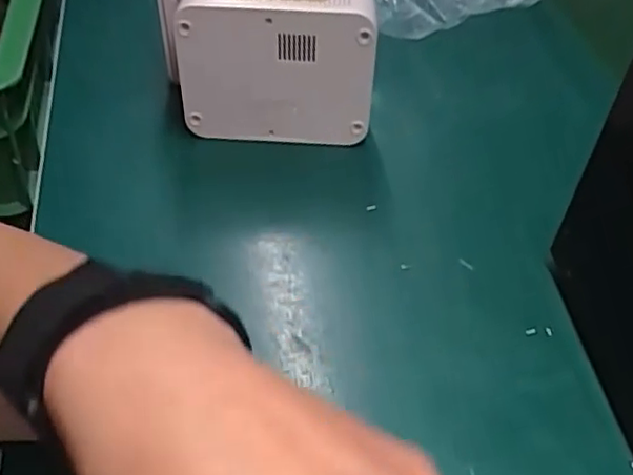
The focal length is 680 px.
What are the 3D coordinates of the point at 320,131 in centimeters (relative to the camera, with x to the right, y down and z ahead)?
(0.3, -7.3, 47.4)

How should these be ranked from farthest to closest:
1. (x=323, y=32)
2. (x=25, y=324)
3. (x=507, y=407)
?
(x=323, y=32)
(x=507, y=407)
(x=25, y=324)

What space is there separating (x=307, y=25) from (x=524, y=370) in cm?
23.8

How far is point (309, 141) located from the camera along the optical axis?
481 millimetres

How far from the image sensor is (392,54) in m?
0.55

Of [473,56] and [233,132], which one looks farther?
[473,56]

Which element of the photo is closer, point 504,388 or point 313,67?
point 504,388

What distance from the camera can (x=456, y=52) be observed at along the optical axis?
55.6cm

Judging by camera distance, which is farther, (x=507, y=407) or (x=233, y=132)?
(x=233, y=132)

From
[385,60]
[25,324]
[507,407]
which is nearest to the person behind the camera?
[25,324]

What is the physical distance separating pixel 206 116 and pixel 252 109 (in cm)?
3.2

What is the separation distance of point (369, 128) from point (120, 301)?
313mm

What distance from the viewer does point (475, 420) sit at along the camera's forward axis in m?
0.33

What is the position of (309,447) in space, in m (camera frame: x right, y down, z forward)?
(-0.002, 0.051, 0.163)

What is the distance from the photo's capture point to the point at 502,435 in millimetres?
328

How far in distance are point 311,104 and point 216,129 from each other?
0.07 metres

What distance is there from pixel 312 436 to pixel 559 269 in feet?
0.87

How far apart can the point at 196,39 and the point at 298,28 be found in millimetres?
67

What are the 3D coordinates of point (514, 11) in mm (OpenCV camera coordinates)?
(162, -185, 565)

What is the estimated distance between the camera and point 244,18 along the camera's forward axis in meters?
0.41

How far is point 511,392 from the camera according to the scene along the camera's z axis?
13.66 inches

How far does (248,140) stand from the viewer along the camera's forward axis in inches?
19.00

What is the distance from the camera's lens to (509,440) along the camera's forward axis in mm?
326
